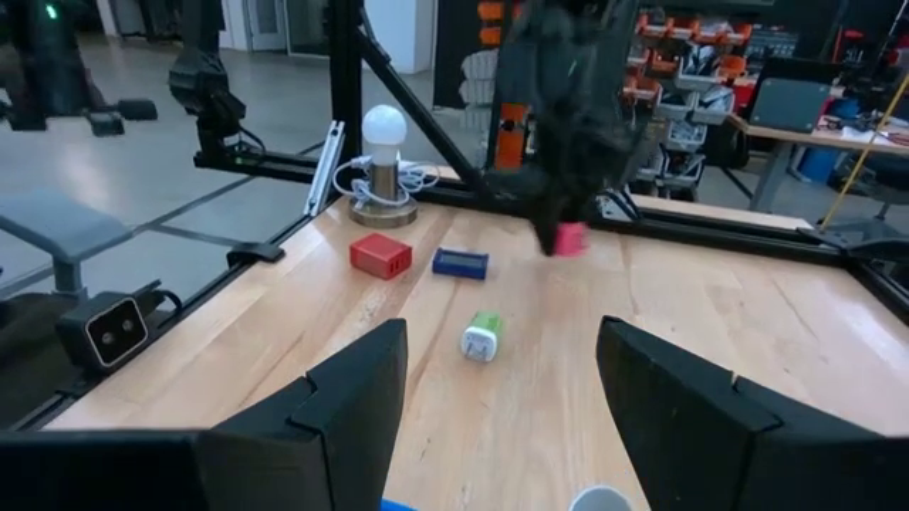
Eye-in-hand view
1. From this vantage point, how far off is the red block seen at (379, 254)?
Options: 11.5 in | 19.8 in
19.8 in
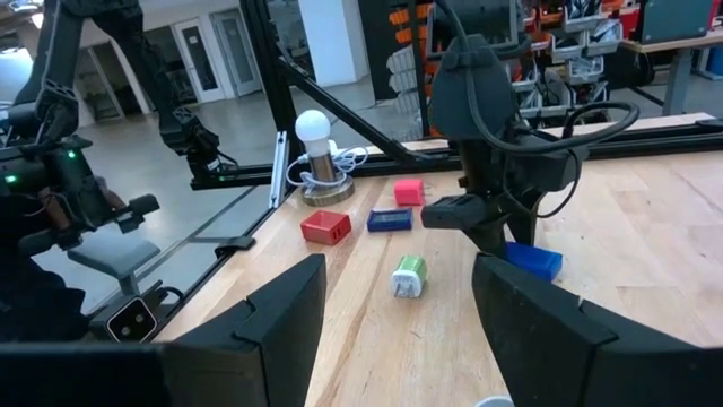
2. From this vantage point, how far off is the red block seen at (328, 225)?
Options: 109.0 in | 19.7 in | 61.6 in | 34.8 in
19.7 in
